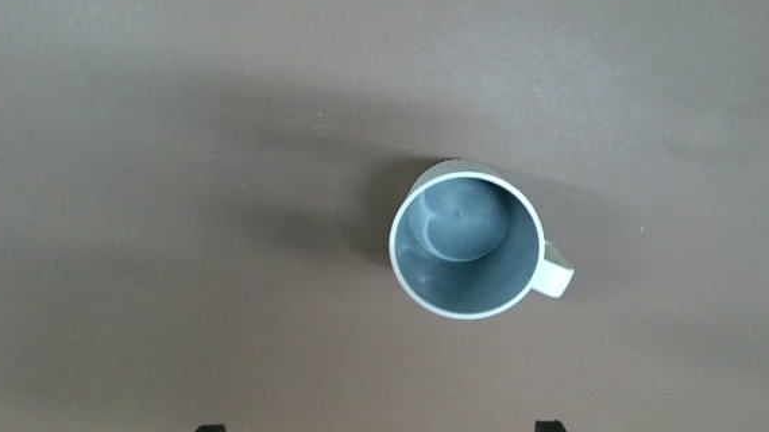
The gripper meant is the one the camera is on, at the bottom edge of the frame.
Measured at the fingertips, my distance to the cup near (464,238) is 8.7 inches.
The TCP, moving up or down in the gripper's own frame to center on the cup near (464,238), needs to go 1.4 inches up.
